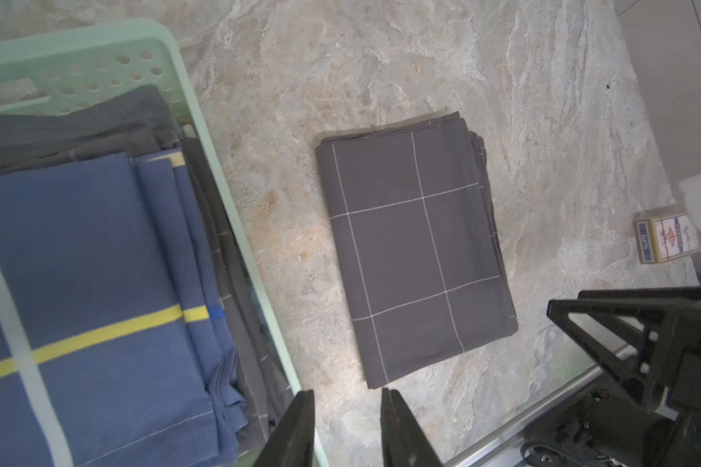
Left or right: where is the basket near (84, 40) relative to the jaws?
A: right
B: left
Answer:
B
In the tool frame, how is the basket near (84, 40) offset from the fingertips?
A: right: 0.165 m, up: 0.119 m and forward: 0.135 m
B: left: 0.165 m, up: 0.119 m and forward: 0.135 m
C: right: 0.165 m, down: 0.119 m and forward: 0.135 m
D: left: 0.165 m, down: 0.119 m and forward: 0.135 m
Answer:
B
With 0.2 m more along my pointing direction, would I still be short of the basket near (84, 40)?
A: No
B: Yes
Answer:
A
